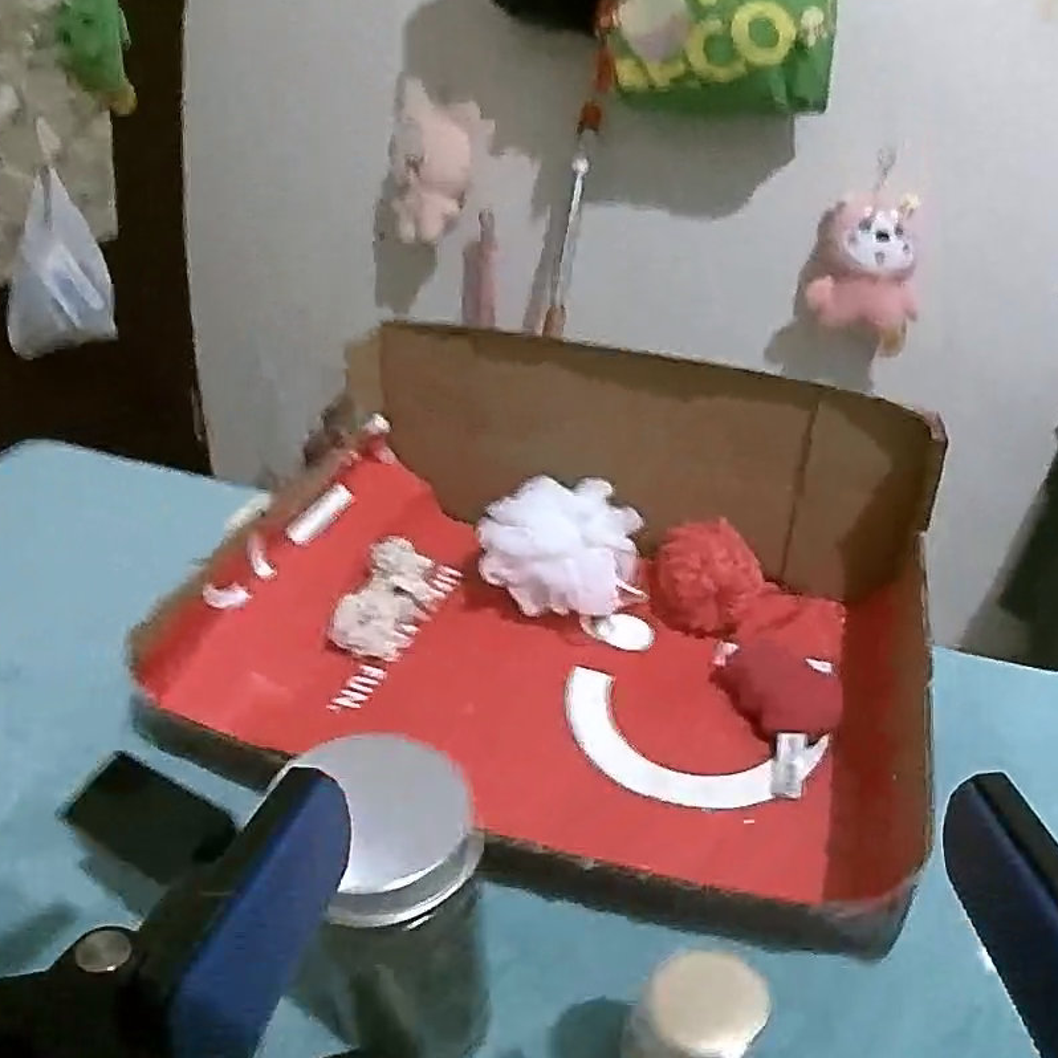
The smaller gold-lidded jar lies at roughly 8 inches from the camera.
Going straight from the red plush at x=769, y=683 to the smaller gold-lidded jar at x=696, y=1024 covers 9 inches.
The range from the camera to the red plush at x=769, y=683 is 16 inches.
